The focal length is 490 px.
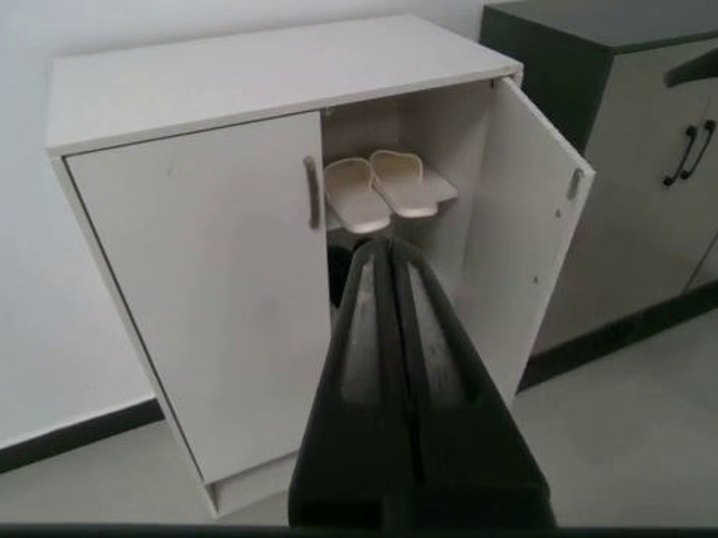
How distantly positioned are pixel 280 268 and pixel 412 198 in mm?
210

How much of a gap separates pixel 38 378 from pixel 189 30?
2.026 feet

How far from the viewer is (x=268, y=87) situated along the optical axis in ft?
1.503

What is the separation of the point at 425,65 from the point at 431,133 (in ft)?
0.669

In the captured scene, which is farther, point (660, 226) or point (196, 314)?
point (660, 226)

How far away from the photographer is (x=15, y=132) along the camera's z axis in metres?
0.582

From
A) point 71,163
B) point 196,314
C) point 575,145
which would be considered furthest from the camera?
point 575,145

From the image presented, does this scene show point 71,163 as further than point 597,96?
No

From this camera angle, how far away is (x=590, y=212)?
726mm

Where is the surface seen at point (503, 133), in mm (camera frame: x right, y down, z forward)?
(158, -150, 547)

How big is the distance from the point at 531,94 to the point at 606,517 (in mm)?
729

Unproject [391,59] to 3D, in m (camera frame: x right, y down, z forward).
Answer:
(0.034, -0.225, 0.528)

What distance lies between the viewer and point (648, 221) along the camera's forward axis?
820 mm

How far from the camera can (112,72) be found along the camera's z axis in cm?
50.1

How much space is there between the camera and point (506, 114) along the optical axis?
1.746 feet

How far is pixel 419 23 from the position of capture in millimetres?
645

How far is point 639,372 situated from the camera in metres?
1.096

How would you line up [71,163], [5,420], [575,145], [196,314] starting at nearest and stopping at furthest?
[71,163]
[196,314]
[575,145]
[5,420]

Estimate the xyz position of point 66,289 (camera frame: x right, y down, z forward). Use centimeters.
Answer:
(-44.2, 3.0, 72.9)

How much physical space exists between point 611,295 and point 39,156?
94.4cm

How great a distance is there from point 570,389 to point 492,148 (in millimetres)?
692

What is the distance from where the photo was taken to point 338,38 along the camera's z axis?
595 millimetres
